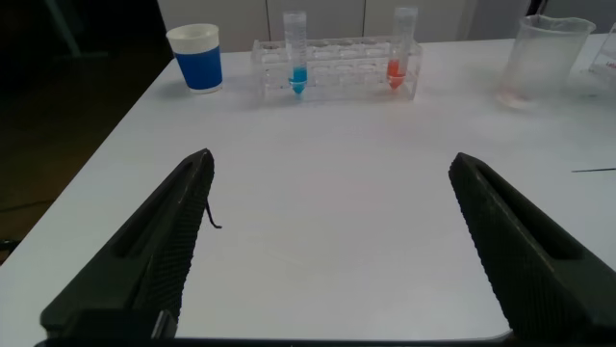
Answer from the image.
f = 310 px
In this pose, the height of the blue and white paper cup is 0.09 meters.
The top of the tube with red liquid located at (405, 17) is 0.12 meters above the table.
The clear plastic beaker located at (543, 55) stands 0.10 meters high.
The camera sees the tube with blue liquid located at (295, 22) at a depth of 0.41 meters.
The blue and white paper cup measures 0.07 meters across.
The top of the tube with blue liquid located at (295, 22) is 0.12 meters above the table.
